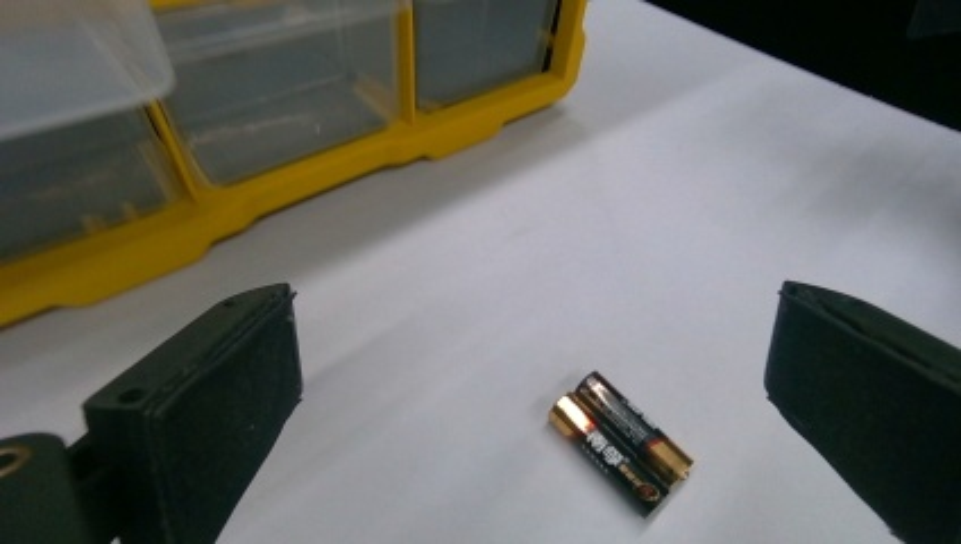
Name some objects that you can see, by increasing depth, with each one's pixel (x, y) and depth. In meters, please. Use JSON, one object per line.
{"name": "black and copper battery", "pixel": [606, 452], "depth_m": 0.180}
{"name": "black and copper battery", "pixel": [617, 415], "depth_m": 0.190}
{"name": "yellow plastic organizer case", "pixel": [273, 105], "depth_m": 0.229}

